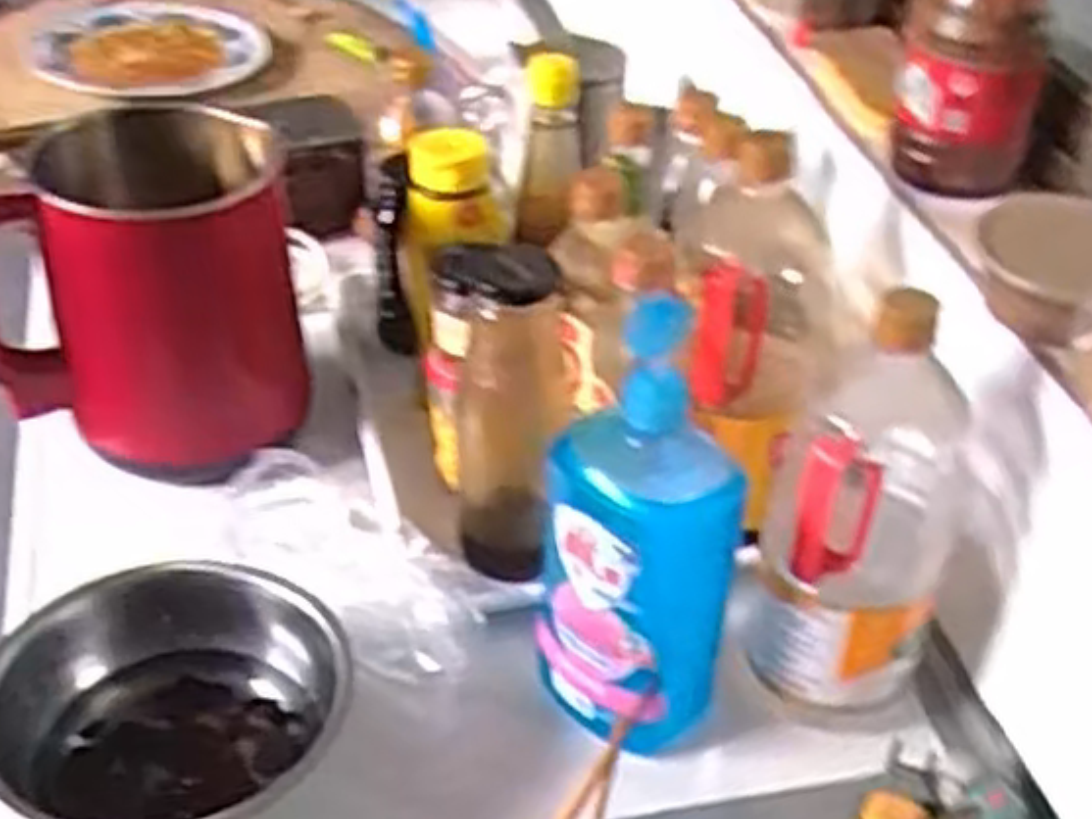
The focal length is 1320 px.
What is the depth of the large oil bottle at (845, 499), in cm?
79.0
